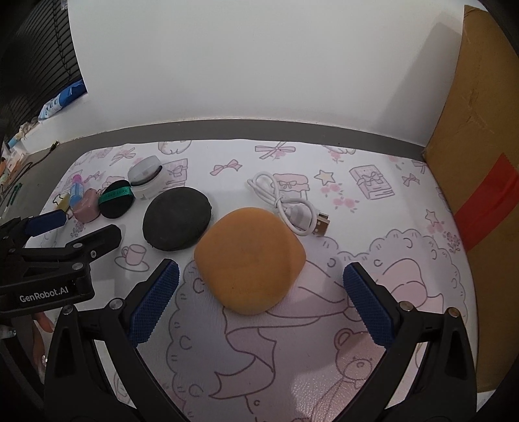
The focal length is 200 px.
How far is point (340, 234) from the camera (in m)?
0.14
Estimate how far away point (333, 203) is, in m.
0.15
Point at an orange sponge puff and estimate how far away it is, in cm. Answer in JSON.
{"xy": [249, 263], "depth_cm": 10.8}
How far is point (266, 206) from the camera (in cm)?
15.4
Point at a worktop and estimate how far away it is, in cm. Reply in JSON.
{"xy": [372, 227], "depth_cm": 13.8}
